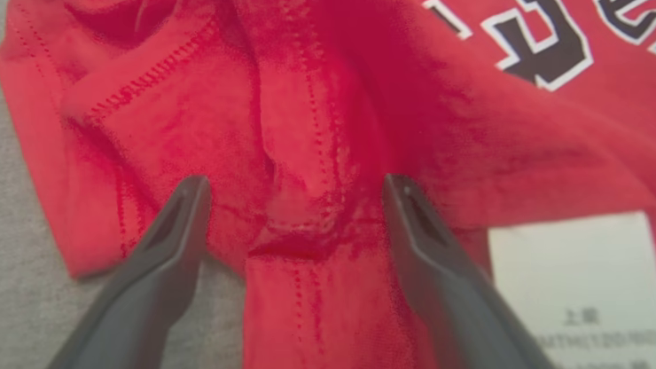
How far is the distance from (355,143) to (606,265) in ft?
0.167

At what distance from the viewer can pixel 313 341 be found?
9.0cm

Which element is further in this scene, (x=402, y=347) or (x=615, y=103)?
(x=615, y=103)

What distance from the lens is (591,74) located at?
0.137 meters

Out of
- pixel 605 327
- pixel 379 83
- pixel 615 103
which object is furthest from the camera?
pixel 615 103

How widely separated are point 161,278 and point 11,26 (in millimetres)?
117

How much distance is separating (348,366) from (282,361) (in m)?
0.013

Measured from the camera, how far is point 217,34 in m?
0.108

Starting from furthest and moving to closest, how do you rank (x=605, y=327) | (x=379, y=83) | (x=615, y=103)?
1. (x=615, y=103)
2. (x=379, y=83)
3. (x=605, y=327)

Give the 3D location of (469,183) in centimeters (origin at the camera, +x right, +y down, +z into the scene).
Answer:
(2.8, 0.0, 9.0)

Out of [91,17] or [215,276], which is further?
[91,17]

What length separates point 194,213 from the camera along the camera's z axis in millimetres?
89

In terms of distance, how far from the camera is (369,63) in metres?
0.096

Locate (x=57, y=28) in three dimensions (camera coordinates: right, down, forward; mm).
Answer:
(-91, -52, 137)

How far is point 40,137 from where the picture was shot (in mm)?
119

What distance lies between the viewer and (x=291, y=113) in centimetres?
9.6

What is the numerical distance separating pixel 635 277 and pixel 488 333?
0.028 meters

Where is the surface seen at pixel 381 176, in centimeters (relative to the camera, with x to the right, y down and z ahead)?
(1.2, -0.2, 10.2)

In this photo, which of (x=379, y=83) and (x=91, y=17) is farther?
(x=91, y=17)

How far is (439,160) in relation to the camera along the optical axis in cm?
9.3

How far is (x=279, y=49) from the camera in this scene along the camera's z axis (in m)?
0.098

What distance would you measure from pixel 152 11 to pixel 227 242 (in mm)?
74

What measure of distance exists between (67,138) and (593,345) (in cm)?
12.2
